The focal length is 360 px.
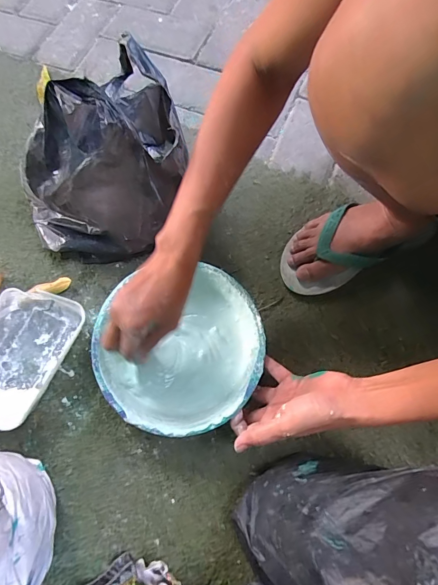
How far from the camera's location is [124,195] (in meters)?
0.43

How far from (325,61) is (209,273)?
0.936 ft

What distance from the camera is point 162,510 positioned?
1.416ft

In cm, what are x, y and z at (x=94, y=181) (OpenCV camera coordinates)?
(-14.7, -13.1, 40.8)

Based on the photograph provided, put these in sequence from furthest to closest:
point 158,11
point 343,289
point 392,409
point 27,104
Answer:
1. point 158,11
2. point 27,104
3. point 343,289
4. point 392,409

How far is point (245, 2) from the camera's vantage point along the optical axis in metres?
0.71

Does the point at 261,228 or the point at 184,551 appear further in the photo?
the point at 261,228

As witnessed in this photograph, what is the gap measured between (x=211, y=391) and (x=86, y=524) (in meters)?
0.21

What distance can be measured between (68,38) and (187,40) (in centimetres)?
24.6

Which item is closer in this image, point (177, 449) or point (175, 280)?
point (175, 280)

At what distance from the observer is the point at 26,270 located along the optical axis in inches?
20.33

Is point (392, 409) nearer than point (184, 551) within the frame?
Yes

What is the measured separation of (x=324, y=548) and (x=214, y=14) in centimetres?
86.5

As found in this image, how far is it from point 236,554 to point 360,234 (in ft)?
1.37

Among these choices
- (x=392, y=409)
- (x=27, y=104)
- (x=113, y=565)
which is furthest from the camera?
(x=27, y=104)

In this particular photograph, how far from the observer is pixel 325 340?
50.6cm

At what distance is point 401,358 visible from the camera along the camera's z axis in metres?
0.51

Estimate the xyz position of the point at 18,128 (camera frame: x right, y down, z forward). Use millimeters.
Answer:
(-356, -292, 599)

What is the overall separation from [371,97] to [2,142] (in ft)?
2.07

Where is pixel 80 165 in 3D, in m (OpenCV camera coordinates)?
(-0.156, -0.143, 0.387)

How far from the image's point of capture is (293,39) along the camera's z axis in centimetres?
30.1

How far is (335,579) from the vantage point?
264 millimetres

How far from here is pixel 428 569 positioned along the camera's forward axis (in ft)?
0.75
